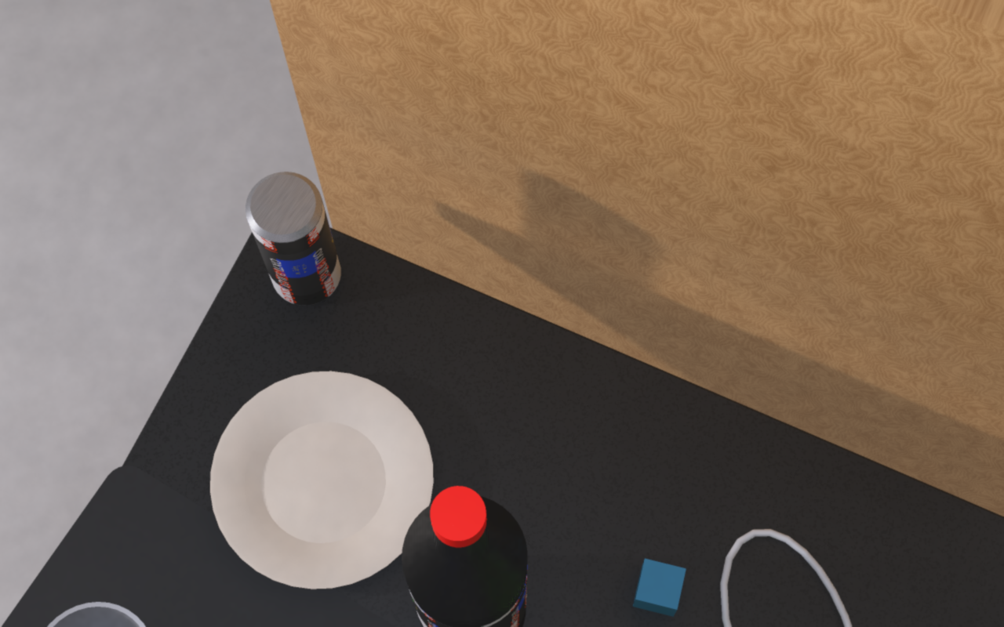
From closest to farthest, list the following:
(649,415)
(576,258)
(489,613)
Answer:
(489,613)
(649,415)
(576,258)

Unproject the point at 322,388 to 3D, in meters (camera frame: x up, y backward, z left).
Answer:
(-0.055, -1.198, 0.132)

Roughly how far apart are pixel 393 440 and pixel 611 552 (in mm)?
177

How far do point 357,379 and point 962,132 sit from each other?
0.495 metres

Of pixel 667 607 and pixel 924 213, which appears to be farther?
pixel 667 607

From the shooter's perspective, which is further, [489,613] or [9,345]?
[9,345]

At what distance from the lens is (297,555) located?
1.159 metres

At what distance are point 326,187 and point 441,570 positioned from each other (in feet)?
1.818

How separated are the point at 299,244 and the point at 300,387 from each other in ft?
0.420

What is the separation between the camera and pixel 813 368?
1295mm

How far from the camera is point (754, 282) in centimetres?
119.2

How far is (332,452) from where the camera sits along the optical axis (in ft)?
3.907

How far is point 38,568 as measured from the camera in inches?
73.81

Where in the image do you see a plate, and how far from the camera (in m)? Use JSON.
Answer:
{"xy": [321, 480], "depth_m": 1.184}

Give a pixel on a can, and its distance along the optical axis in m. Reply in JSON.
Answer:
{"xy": [294, 237], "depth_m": 1.111}

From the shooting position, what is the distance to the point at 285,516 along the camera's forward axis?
1.175 metres

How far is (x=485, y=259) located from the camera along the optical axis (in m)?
1.401

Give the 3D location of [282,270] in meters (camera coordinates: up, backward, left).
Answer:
(0.031, -1.165, 0.157)

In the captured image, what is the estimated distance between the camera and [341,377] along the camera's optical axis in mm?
1198
